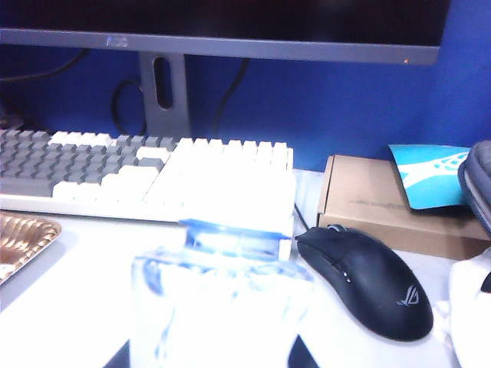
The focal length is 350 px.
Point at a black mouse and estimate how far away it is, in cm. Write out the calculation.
Position in the image: (376, 284)
Endpoints: (343, 301), (397, 254)
Size in pixels = √((397 - 343)² + (301 - 254)²) = 72 px
Actual size ≈ 5.6 cm
Depth = focal length · actual size / size in pixels = 350 · 5.6 / 72 = 27.2 cm
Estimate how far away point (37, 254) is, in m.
0.323
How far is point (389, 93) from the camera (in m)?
0.440
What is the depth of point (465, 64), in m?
0.406
